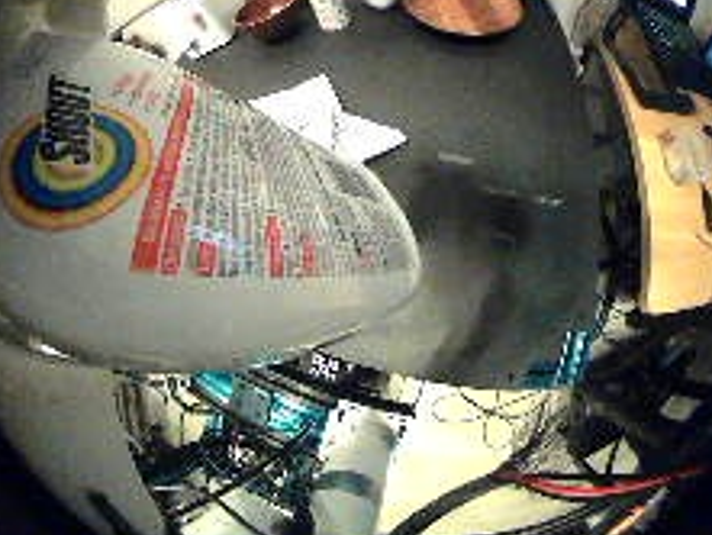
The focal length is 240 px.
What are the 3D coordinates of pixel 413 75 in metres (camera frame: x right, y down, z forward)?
(0.105, -0.332, 0.327)

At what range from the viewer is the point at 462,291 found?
319 millimetres

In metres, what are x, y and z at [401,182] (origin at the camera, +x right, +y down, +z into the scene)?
(0.067, -0.123, 0.335)

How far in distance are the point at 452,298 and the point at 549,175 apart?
0.781 ft

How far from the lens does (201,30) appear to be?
0.36 meters

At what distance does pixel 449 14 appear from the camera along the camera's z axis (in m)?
0.28

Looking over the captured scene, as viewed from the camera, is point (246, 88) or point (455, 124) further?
point (246, 88)

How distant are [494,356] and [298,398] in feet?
1.15

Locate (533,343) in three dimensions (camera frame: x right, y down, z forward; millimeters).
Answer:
(239, 125, 297)

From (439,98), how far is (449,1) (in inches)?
10.63

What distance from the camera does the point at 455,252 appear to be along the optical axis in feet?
1.05

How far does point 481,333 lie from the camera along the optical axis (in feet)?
1.03

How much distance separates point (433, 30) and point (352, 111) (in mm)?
268

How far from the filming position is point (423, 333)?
33.1cm

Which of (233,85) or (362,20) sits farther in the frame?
(233,85)

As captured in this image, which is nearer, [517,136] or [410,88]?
[517,136]

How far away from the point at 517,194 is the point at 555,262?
0.378ft

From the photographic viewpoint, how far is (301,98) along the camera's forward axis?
0.942ft

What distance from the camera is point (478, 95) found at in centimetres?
30.3

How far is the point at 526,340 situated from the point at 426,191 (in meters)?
0.26

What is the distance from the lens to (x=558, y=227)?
285mm
